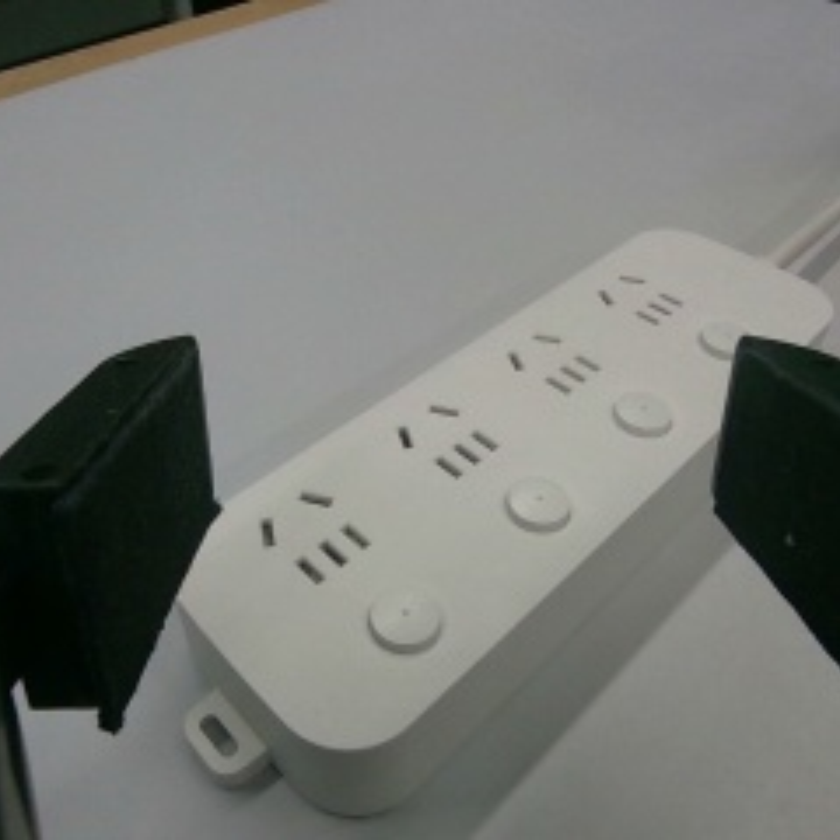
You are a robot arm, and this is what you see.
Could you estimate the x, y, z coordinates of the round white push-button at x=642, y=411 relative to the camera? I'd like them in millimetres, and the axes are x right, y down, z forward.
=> [58, -2, 194]
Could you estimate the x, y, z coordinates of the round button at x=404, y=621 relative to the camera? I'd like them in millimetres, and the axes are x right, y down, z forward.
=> [-2, 40, 152]
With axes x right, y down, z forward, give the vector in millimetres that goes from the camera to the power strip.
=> [-2, 32, 163]
